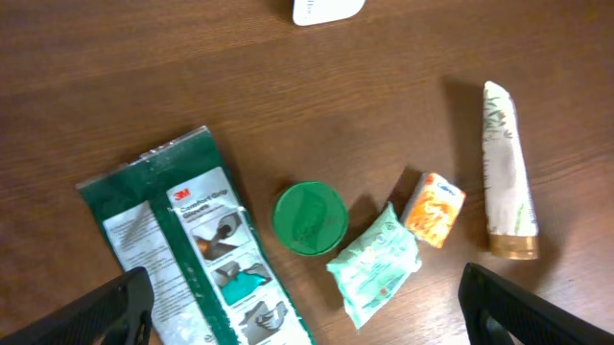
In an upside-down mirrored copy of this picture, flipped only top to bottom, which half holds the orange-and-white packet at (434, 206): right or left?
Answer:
Right
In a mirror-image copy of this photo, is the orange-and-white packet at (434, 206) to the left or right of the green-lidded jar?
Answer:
Left
